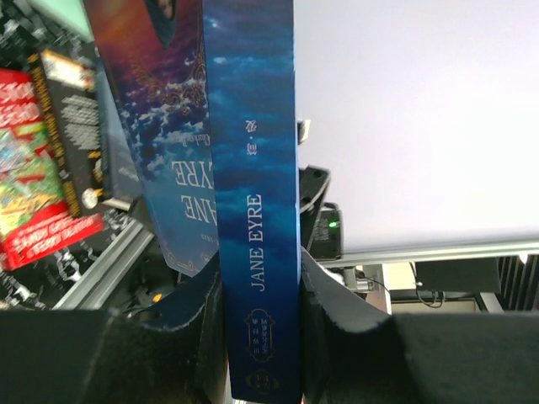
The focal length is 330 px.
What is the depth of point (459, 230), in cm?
76.6
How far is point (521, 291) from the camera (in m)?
2.893
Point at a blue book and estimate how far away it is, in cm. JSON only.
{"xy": [248, 33], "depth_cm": 8.6}
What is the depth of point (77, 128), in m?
0.395
